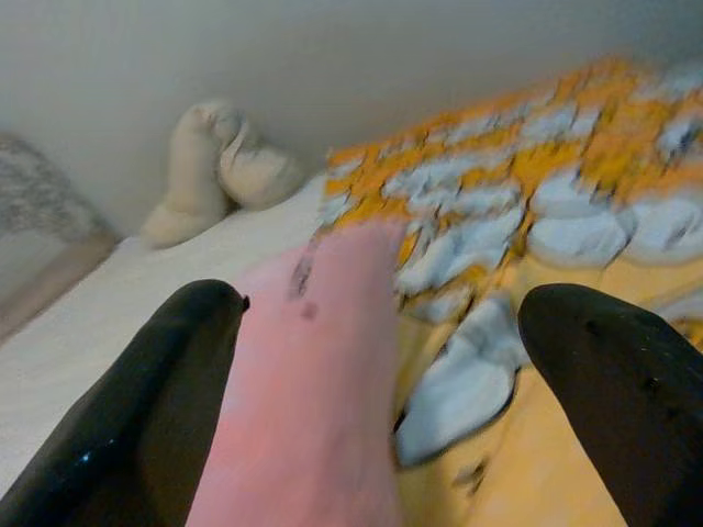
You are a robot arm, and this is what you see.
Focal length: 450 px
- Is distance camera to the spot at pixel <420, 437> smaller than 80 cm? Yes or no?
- Yes.
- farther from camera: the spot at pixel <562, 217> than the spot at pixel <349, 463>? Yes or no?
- Yes.
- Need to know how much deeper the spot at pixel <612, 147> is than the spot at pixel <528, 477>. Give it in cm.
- 43.0 cm.
